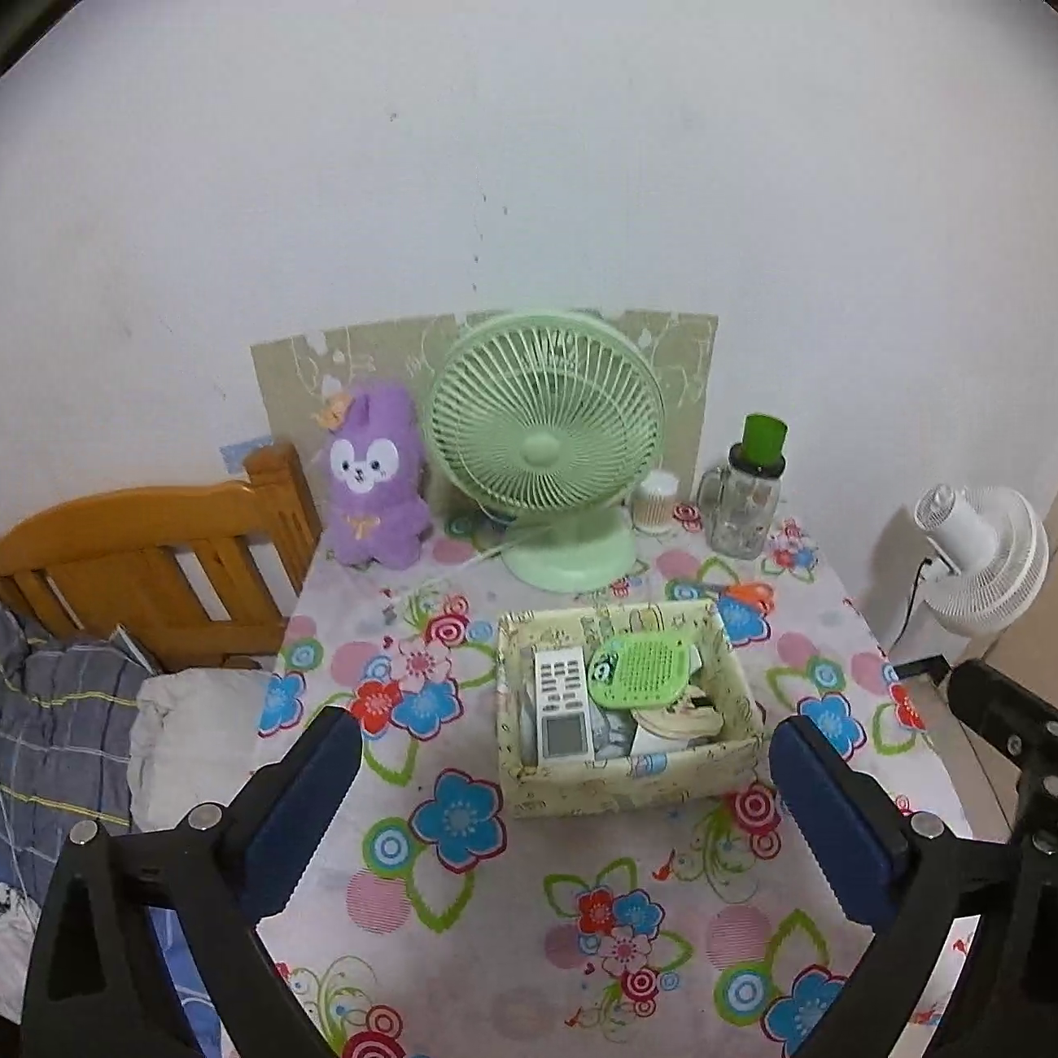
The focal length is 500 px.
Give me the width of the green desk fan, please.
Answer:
8.4 inches
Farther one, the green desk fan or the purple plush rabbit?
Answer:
the purple plush rabbit
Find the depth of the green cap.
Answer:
20.7 inches
